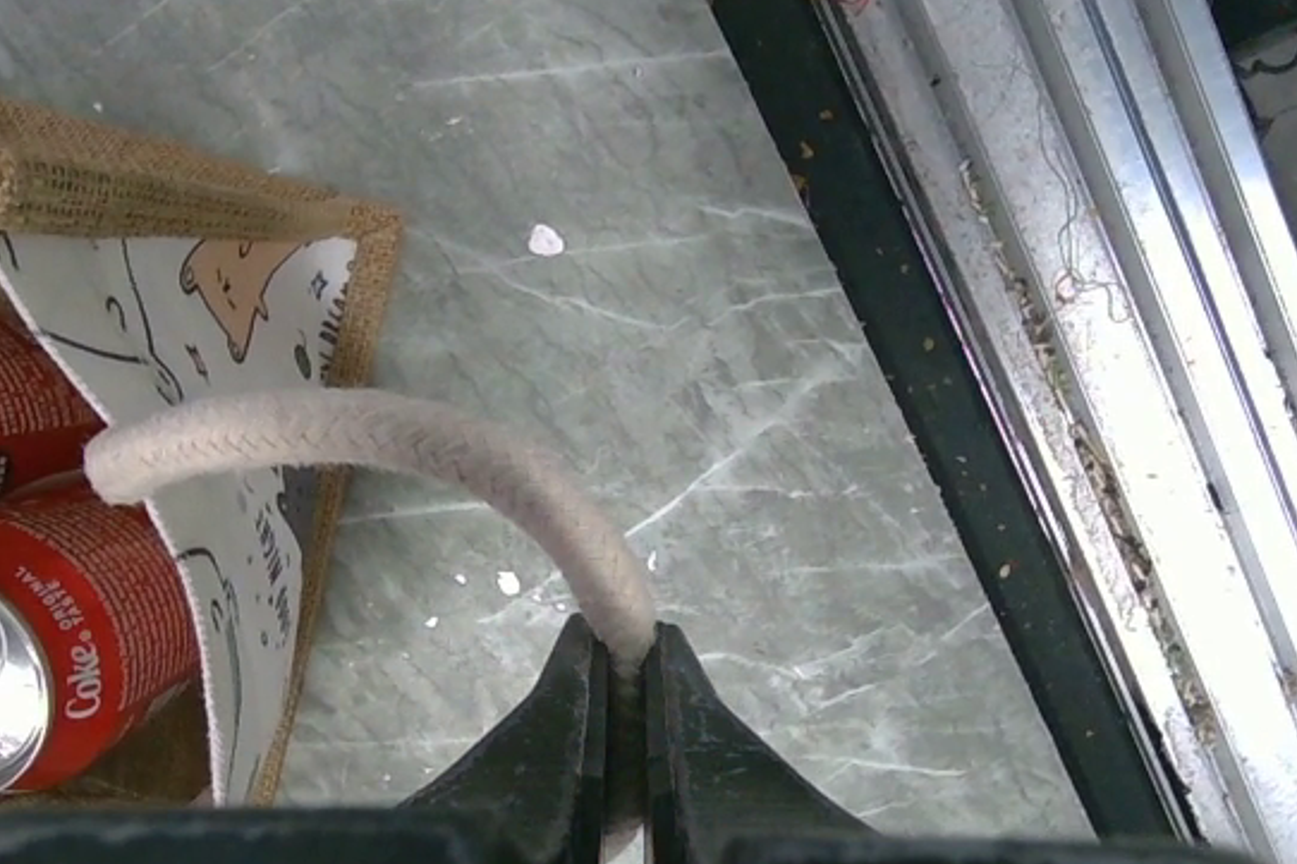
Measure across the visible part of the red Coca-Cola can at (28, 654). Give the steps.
Actual size ≈ 6.4 cm
Edge pixels: (3, 501), (50, 784)
Size in pixels = sqrt((50 - 3)^2 + (784 - 501)^2) = 287 px
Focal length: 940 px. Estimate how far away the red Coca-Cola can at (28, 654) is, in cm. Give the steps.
Depth = focal length * actual size / size in pixels = 940 * 6.4 / 287 = 21.0 cm
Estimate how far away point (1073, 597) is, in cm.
30.9
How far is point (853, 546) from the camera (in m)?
0.293
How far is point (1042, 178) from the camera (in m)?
0.268
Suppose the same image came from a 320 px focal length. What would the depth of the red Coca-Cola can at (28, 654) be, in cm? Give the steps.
Depth = focal length * actual size / size in pixels = 320 * 6.4 / 287 = 7.1 cm
